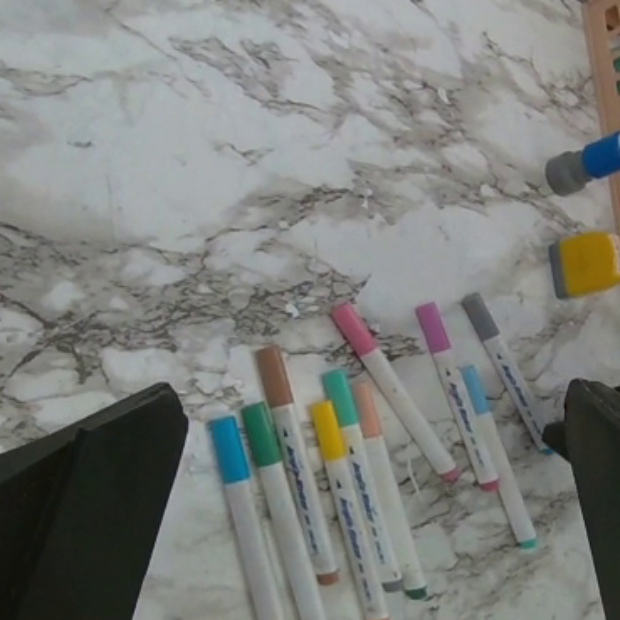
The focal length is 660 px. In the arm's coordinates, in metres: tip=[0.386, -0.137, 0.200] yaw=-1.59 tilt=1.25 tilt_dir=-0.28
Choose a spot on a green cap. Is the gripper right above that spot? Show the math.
Green cap: at (254, 415)
Where the gripper would land: (127, 451)
Offset right in the picture ~ 0.056 m
Offset up in the picture ~ 0.019 m
Picture right, in the arm's axes = (cos(yaw), sin(yaw)) = (cos(-1.59), sin(-1.59)) = (-0.019, -1.000)
Picture up, in the arm's axes = (-sin(yaw), cos(yaw)) = (1.000, -0.019)
Move = offset right * picture right + offset up * picture up = 0.056 * (-0.019, -1.000) + 0.019 * (1.000, -0.019) = (0.018, -0.056) m
Goal = tip + move = (0.386, -0.137) + (0.018, -0.056) = (0.404, -0.193) m
Distance to move = sqrt(0.018**2 + (-0.056)**2) = 0.059 m
Lined up (within 0.02 m)? 0.059 >= 0.02, so no
